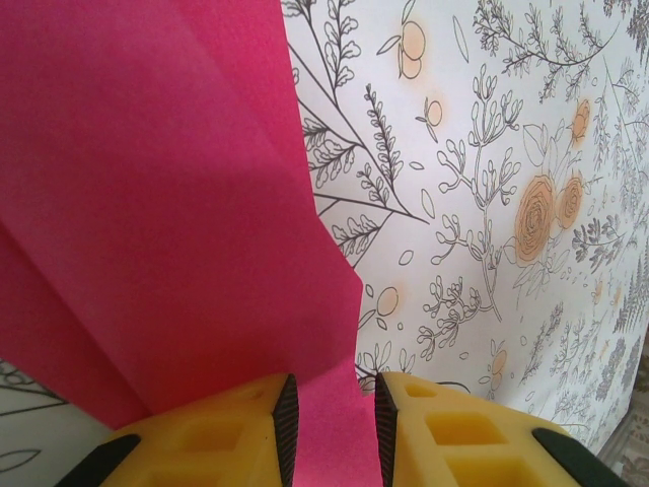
In this picture, how far from the camera is the spot at [214, 73]? Roughly is fine.
3 inches
Which is at less depth: the spot at [18, 252] or the spot at [227, 329]?
the spot at [18, 252]
Does the spot at [583, 133] appear deeper in the image than the spot at [2, 265]? Yes or no?
yes
Quick sanity check: the spot at [287, 115] more than 1 inch out from the camera? Yes or no?
yes
How far is the spot at [223, 187] from where the picture was taken? Roughly is fine.
3 inches
